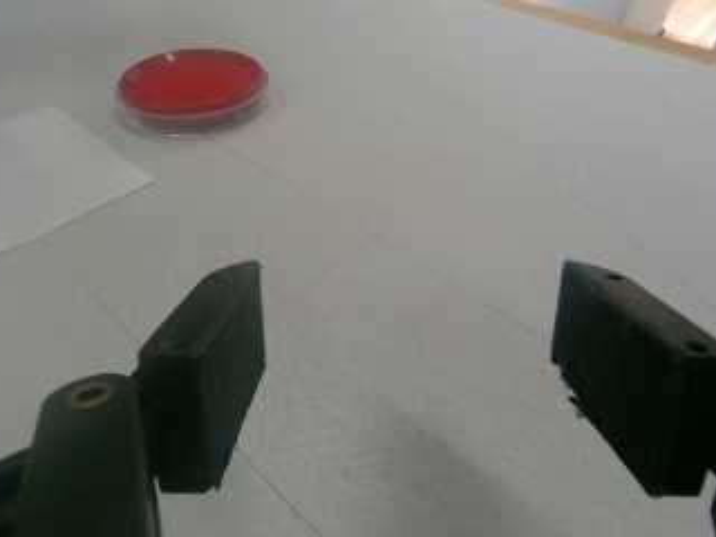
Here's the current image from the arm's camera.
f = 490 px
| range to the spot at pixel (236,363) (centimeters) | 7.9 |
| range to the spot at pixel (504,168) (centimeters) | 23.2 |
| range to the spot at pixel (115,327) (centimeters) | 16.1 |
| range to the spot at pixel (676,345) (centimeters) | 6.5 |
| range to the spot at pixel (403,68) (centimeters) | 31.1 |
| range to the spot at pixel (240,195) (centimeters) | 21.3 |
